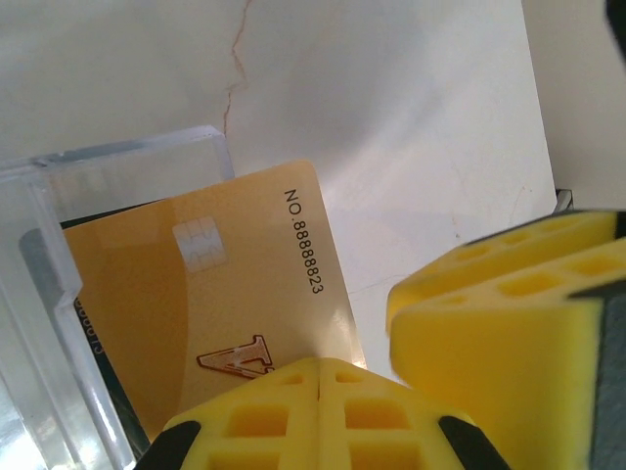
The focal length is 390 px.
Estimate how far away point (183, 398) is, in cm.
8.8
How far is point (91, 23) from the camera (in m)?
0.115
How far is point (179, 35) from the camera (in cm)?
13.3
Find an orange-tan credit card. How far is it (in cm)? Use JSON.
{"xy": [213, 288], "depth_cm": 8.4}
